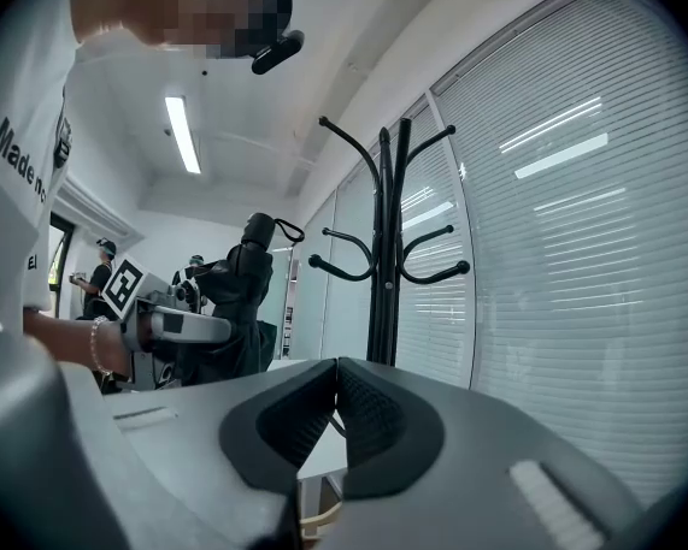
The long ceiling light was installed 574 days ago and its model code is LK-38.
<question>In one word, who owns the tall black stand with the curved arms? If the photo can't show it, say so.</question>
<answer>Unknown</answer>
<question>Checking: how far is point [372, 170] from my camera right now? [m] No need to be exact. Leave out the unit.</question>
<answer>0.48</answer>
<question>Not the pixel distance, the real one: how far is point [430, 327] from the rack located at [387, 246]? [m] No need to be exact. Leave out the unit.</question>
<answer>0.61</answer>
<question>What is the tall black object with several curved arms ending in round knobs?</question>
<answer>A coat rack</answer>
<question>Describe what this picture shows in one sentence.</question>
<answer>A wrist or gripper camera looks past dark gripper jaws at a black coat rack beside windows with blinds, while a person to the left uses another gripper to hold what looks like a black folded umbrella.</answer>
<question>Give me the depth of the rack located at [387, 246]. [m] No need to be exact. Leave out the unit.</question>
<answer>0.41</answer>
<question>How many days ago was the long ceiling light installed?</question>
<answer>574 days ago</answer>
